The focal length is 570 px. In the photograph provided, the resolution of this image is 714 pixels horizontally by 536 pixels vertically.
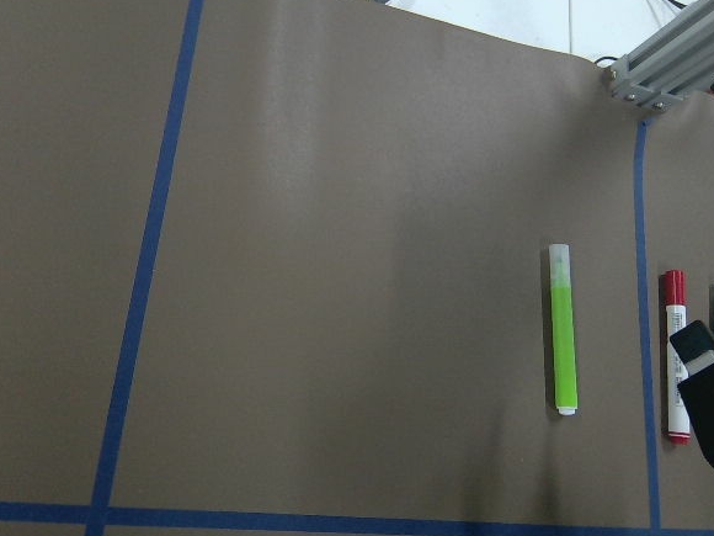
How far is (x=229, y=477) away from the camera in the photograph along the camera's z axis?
362mm

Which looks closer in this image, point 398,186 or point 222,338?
point 222,338

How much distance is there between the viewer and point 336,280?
410mm

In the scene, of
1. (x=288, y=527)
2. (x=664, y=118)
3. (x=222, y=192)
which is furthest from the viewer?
(x=664, y=118)

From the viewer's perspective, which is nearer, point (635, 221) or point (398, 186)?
point (398, 186)

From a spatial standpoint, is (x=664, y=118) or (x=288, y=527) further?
(x=664, y=118)

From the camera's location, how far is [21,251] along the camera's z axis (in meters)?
0.35

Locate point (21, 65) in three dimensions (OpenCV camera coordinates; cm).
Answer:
(-22.2, -13.4, 37.9)

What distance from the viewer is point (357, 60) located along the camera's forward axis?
454 millimetres

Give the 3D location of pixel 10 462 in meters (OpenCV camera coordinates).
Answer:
(-0.199, 0.112, 0.330)

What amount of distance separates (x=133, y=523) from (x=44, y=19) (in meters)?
0.34

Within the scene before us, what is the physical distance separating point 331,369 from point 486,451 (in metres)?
0.13

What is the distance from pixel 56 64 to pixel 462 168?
0.30 meters

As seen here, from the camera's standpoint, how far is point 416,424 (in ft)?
1.32

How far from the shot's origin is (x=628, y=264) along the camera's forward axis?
489 mm

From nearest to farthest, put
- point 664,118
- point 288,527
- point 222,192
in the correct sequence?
point 288,527 < point 222,192 < point 664,118

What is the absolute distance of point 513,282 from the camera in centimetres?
45.2

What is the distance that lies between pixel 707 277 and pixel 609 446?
0.19 metres

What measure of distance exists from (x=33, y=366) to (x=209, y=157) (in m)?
0.17

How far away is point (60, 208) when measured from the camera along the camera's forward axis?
0.37 meters

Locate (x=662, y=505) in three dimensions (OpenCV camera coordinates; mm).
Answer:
(241, 187, 447)

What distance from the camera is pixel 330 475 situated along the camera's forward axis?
1.246 feet

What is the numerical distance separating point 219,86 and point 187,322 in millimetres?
172
